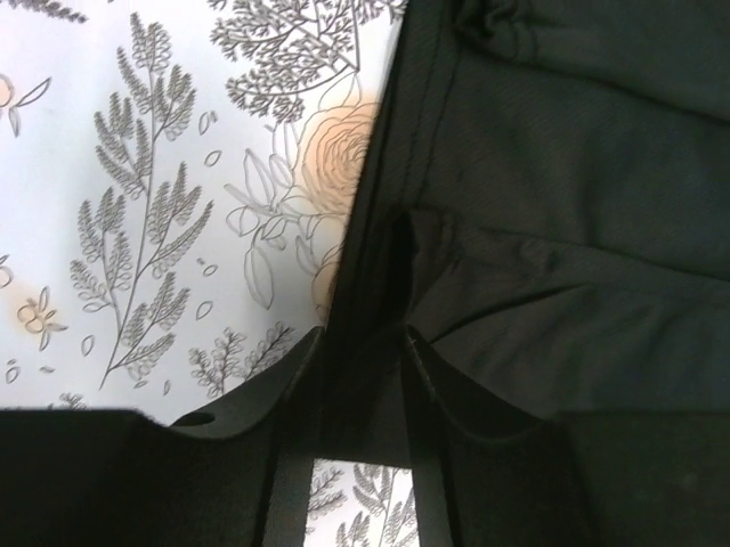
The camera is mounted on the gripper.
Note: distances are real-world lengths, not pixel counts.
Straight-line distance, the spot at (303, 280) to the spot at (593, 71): 5 inches.
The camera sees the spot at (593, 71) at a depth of 6 inches.
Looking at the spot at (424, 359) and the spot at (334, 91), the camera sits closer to the spot at (424, 359).
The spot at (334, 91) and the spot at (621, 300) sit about 5 inches from each other.
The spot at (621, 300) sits 7 inches from the camera.
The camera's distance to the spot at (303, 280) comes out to 6 inches.
